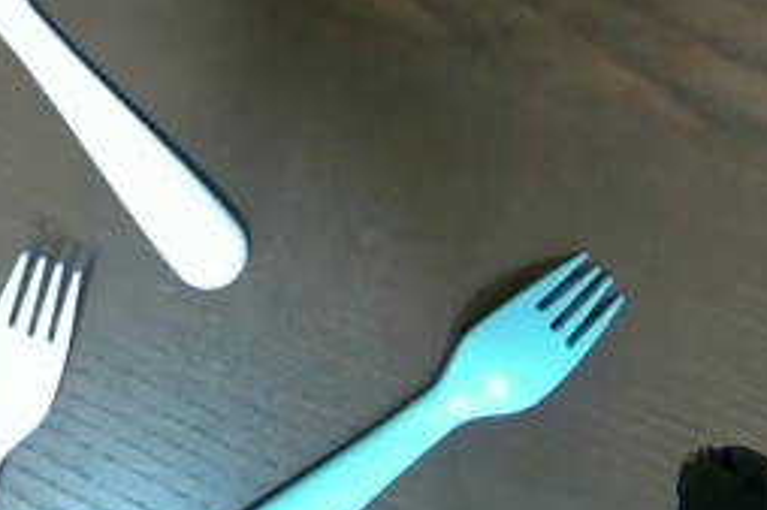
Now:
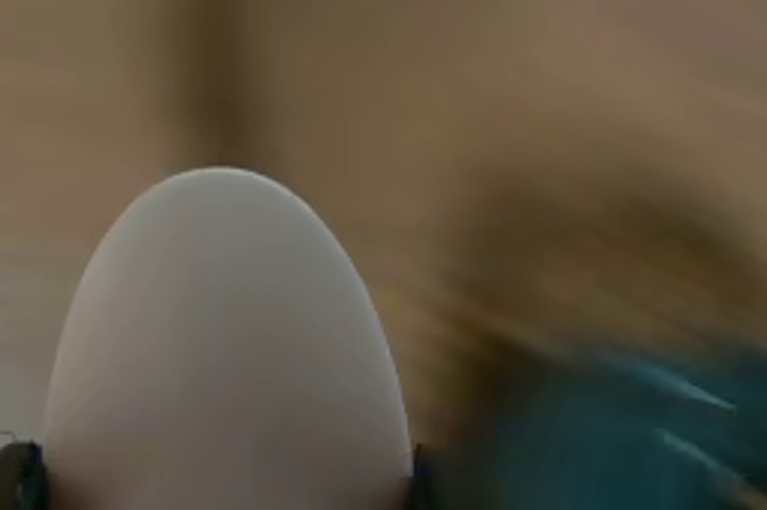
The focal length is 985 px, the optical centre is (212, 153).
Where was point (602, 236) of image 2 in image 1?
out of view
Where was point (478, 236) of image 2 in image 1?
out of view
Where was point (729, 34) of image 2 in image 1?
out of view
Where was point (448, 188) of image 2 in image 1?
out of view
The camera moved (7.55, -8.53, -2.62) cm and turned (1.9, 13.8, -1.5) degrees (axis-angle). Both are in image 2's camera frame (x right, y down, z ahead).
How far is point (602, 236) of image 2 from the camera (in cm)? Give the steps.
Match in image 1: out of view, so can't triangulate
Depth ≈ 36.8 cm
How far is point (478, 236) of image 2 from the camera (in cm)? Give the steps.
Match in image 1: out of view, so can't triangulate
Depth ≈ 35.9 cm
